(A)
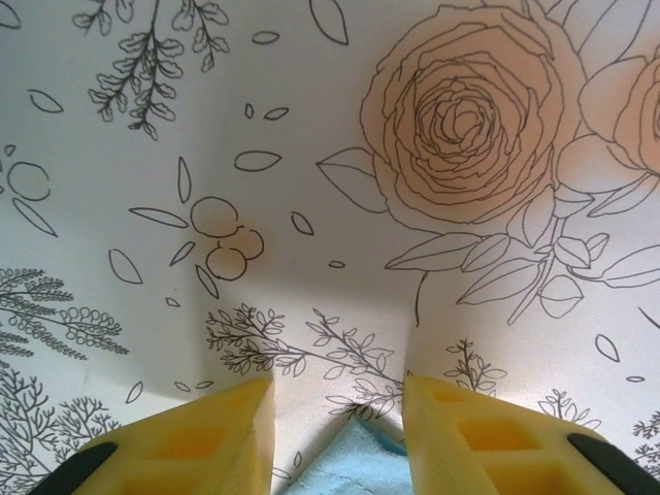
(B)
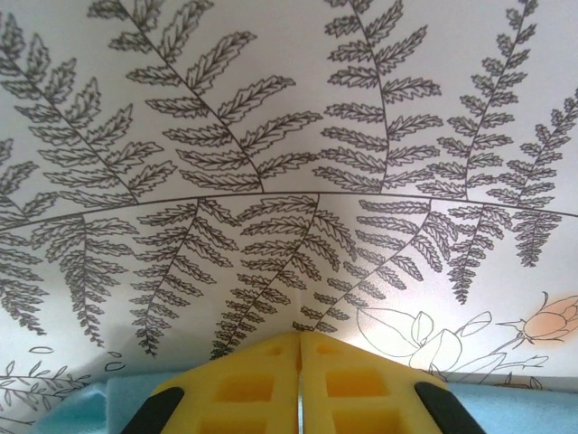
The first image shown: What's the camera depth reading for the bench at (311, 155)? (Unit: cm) Around 7.6 cm
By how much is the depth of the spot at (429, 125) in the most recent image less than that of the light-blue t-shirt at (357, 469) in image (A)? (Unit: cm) 3.0 cm
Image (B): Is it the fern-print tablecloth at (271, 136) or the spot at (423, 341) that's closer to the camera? The fern-print tablecloth at (271, 136)
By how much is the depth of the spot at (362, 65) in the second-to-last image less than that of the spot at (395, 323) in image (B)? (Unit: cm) 2.2 cm
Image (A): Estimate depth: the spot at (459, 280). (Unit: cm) Around 8.4 cm
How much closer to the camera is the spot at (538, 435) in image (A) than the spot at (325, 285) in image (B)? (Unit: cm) 2.1 cm
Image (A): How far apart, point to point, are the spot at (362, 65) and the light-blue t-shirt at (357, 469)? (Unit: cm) Around 9.2 cm
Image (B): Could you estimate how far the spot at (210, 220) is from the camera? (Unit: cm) Around 7.3 cm
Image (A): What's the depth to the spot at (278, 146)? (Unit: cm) Around 7.6 cm
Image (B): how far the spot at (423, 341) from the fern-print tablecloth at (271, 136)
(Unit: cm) Around 7.1 cm
